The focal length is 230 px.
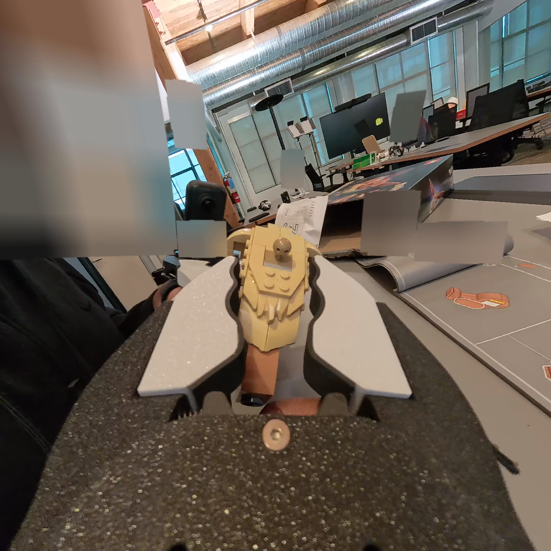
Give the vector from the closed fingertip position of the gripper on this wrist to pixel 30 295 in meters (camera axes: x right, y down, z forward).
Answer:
(-0.223, 0.028, 0.066)

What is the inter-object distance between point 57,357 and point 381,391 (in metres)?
0.253

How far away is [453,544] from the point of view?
3.7cm

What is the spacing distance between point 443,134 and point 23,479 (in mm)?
5139

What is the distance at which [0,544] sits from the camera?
0.399 ft

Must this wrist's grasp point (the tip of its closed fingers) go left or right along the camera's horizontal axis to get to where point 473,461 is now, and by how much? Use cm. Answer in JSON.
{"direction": "right", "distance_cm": 4.3}

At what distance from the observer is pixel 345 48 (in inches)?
168.34

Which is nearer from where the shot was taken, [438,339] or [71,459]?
[71,459]

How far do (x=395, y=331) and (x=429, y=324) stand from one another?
0.171 meters

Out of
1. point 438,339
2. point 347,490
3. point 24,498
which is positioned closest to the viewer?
point 347,490

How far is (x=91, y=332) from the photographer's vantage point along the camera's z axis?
0.238 m

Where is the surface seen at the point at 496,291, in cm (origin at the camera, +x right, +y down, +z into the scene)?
(20.8, 1.5, 21.7)

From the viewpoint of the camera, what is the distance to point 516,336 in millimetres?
173

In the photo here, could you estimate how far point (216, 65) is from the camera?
12.413ft

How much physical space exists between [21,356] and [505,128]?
286.1 centimetres

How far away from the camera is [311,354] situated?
7.2 cm

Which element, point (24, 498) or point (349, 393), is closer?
point (349, 393)

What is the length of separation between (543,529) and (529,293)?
0.175 meters

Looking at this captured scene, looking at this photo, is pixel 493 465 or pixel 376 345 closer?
pixel 493 465

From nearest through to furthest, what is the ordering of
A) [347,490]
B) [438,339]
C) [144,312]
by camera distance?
[347,490] → [438,339] → [144,312]

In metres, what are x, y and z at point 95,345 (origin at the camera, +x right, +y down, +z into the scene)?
(-0.182, 0.071, 0.233)

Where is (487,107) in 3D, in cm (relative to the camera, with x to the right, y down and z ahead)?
(216.4, -171.8, 236.4)

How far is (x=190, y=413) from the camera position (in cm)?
6.5

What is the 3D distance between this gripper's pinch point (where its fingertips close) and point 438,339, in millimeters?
164

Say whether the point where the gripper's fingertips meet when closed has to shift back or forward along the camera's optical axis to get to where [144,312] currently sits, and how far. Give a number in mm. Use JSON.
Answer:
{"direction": "forward", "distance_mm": 141}

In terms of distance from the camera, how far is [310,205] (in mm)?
490

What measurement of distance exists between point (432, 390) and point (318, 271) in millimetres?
63
